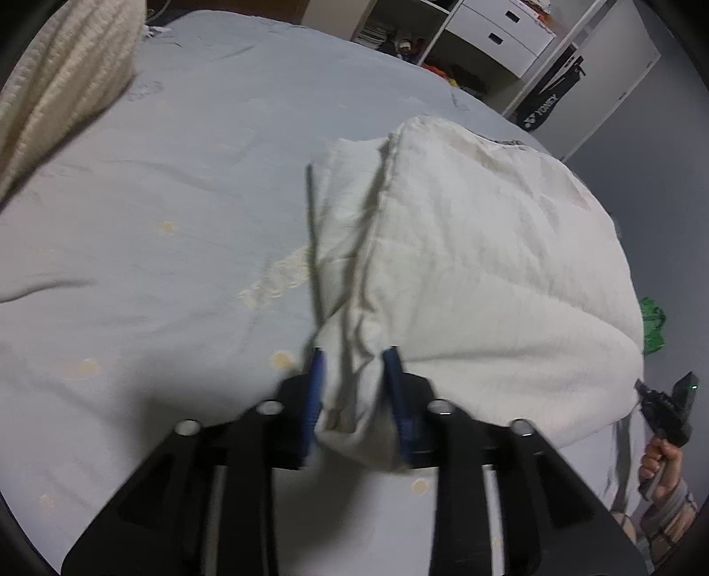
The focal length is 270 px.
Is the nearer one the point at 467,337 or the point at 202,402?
the point at 202,402

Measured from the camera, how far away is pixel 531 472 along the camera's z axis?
0.047 meters

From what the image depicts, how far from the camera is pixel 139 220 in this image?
12.8 cm

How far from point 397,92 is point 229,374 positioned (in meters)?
0.499

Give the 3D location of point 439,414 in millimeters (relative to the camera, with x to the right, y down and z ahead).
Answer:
(26, 37, 74)

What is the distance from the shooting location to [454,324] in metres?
0.125

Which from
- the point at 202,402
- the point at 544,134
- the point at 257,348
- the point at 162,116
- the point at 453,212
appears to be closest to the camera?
the point at 202,402

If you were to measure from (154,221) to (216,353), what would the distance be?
9.5cm

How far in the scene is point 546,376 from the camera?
5.04 inches

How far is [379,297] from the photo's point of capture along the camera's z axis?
0.400 ft

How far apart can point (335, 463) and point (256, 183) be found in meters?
0.185

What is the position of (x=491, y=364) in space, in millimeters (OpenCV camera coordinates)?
(71, 37, 125)

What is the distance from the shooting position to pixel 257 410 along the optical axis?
0.075m

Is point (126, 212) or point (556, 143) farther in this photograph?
point (556, 143)

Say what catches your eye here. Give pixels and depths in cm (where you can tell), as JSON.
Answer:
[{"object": "cream knitted blanket", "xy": [61, 79]}, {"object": "white quilted garment", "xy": [487, 275]}, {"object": "bed", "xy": [155, 199], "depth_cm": 13.9}]

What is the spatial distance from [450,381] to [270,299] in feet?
0.320

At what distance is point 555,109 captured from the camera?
1.199m

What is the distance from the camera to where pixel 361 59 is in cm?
44.5
